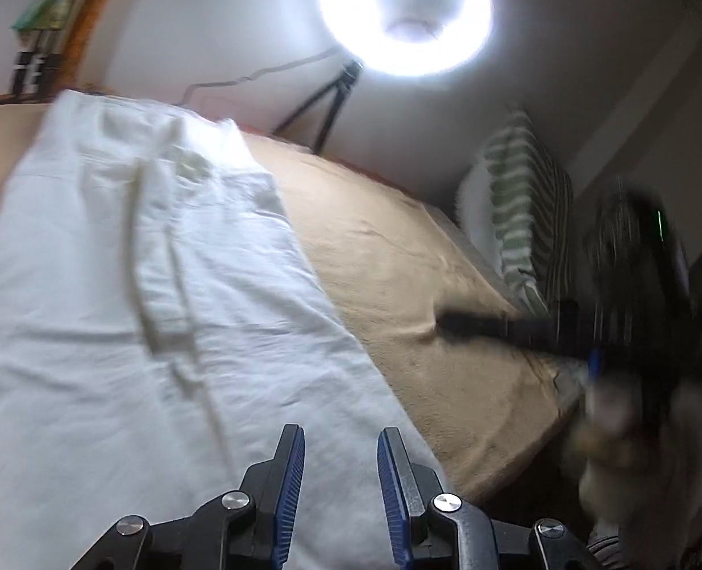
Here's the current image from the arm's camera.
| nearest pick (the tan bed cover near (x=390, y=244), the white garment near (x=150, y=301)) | white garment |
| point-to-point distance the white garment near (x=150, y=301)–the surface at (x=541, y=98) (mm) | 1102 |
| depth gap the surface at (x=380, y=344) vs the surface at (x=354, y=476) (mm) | 122 |
